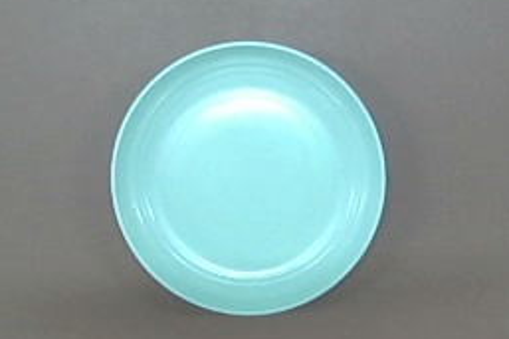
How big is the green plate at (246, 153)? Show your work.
Physical size ≈ 19.7 cm
Opposite edges: (111, 178), (385, 178)
Apparent size = 385 - 111 = 274 px
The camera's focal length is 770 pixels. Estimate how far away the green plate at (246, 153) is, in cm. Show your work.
Depth = focal length * physical size / apparent size = 770 * 19.7 / 274 = 55.4 cm
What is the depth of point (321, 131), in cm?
56.6
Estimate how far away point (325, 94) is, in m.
0.554
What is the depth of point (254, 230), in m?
0.576
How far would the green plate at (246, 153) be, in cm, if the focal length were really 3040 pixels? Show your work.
Depth = focal length * physical size / apparent size = 3040 * 19.7 / 274 = 218.6 cm
